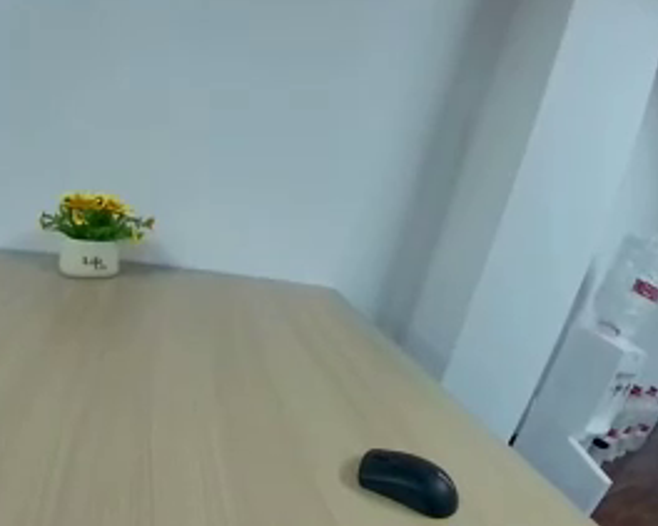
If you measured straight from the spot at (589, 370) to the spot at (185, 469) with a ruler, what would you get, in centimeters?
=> 163.7cm
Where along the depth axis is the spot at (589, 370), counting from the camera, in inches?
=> 52.4in
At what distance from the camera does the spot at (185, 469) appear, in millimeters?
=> 323mm
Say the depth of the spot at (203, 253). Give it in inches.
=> 40.5in
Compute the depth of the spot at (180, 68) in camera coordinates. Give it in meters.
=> 0.912m
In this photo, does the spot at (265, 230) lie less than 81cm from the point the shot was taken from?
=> no
